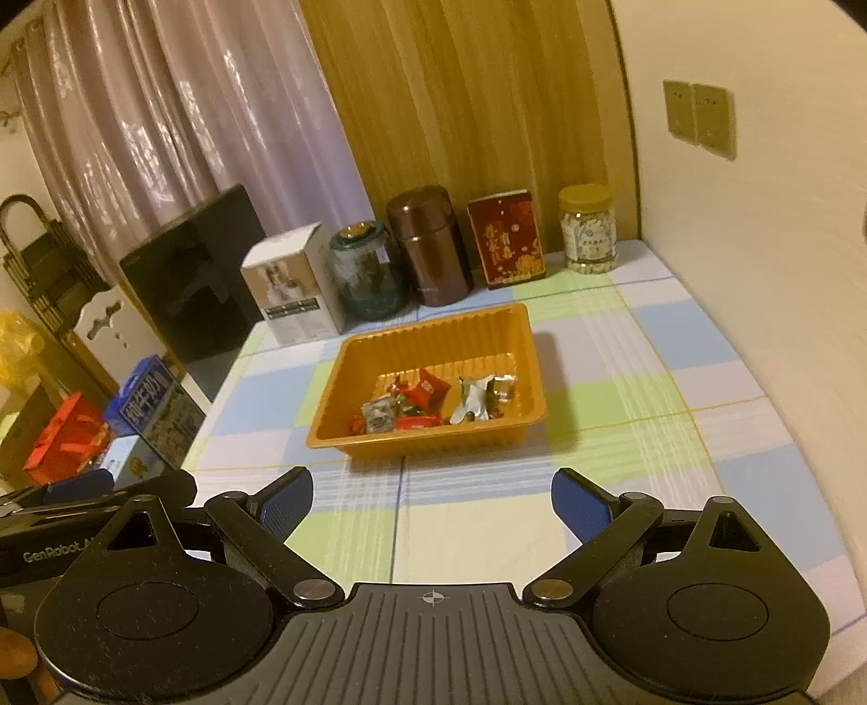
**Question:** Grasp planning: width of the orange plastic tray? Give it in centimetres.
**Answer:** about 27.3 cm

**Question:** Depth reading at the orange plastic tray? Give it in centimetres.
**Answer:** about 56.3 cm

**Question:** Between the orange plastic tray at pixel [489, 341] and the red snack packet at pixel [432, 388], what's the distance? Give it in centimetres.
**Answer:** about 10.9 cm

